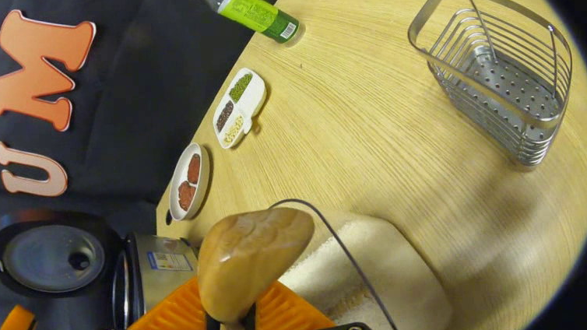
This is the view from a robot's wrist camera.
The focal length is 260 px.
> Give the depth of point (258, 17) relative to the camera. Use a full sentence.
The picture puts point (258, 17) at a depth of 13.1in.
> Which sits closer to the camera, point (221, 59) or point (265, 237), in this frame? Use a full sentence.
From the camera's viewpoint, the closer of point (221, 59) and point (265, 237) is point (265, 237).
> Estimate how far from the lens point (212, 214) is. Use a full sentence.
Point (212, 214) lies at roughly 18.7in from the camera.
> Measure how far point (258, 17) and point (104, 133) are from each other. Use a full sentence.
Point (258, 17) and point (104, 133) sit about 23.1in from each other.
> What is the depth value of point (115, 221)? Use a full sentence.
Point (115, 221) appears at a camera distance of 31.5in.
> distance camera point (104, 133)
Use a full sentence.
From the lens, point (104, 133) is about 22.6in away.
